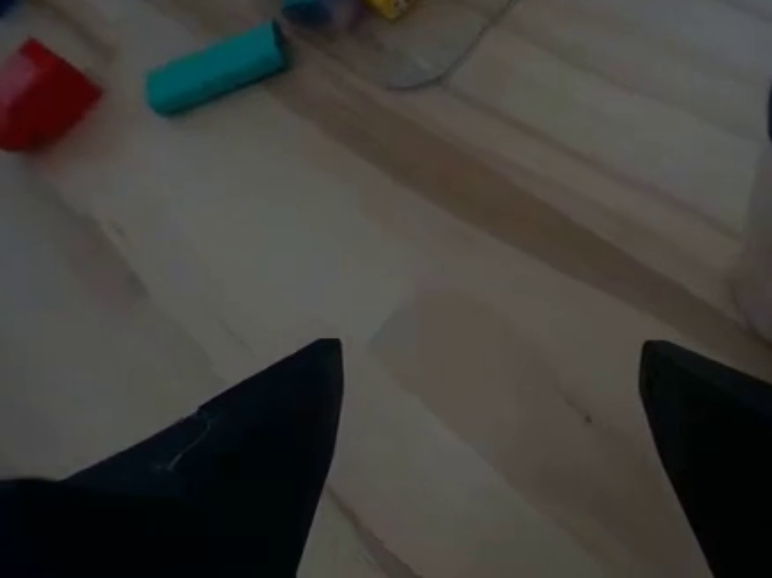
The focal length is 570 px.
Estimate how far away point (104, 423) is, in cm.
25.1
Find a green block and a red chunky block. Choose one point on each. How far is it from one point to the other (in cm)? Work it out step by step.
Green block: at (196, 78), depth ≈ 29.0 cm
Red chunky block: at (43, 94), depth ≈ 30.2 cm
Offset across the image ≈ 8.8 cm
Depth offset = 30.2 - 29.0 = 1.2 cm
Distance = √(offset across the image² + depth offset²) = √(8.8² + 1.2²) = 8.9 cm
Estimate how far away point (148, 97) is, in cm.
29.4
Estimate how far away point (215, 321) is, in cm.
25.4
